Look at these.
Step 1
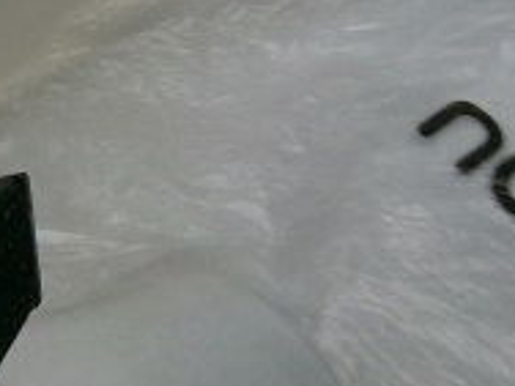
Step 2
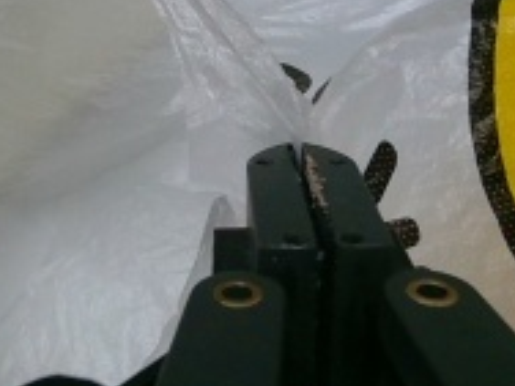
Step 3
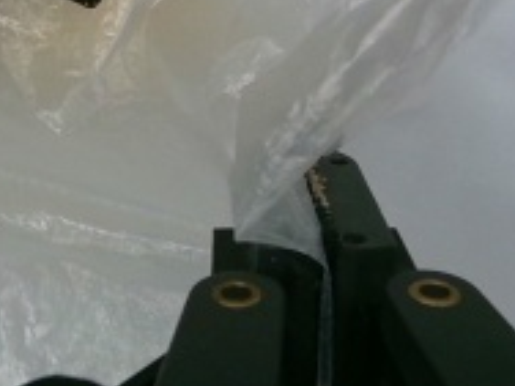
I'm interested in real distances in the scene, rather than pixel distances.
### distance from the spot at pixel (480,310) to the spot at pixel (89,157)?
Approximately 13.9 cm.

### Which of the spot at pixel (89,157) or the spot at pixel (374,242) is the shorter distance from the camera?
The spot at pixel (374,242).

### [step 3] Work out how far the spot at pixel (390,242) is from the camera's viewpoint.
Approximately 7.8 cm.

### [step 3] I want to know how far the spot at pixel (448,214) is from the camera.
Approximately 17.2 cm.

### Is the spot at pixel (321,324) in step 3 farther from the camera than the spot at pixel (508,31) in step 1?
No.

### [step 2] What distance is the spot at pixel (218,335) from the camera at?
Approximately 6.3 cm.

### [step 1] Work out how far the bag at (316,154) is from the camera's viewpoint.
Approximately 19.9 cm.

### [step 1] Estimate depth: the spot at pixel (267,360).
Approximately 16.1 cm.

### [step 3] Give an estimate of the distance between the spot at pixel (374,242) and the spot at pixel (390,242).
Approximately 0.2 cm.

